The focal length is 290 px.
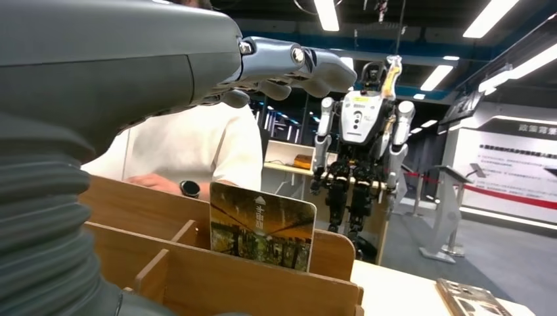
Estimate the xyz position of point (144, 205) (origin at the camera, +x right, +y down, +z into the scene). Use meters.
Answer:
(-0.083, 0.028, 0.175)

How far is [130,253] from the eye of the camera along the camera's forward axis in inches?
5.68

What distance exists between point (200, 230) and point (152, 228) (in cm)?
3.3

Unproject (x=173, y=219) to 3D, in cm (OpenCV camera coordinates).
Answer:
(-6.3, 3.6, 17.1)

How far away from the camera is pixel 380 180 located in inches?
79.84

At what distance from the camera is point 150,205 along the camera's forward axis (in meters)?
0.17

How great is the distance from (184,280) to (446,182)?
324.7 cm

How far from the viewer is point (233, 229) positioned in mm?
137

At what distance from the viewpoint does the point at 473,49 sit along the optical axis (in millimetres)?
3615

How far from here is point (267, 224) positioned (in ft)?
0.43

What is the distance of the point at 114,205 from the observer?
180 millimetres

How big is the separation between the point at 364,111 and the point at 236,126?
131.2 cm

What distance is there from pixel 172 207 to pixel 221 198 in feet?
0.18

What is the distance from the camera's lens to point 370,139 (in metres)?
1.91

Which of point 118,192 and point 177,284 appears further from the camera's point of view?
point 118,192

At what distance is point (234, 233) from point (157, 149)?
2.546 ft

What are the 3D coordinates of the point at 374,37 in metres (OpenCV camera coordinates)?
(1.352, -1.715, 3.983)

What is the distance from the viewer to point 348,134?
6.400ft

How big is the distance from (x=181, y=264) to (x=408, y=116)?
6.317 ft
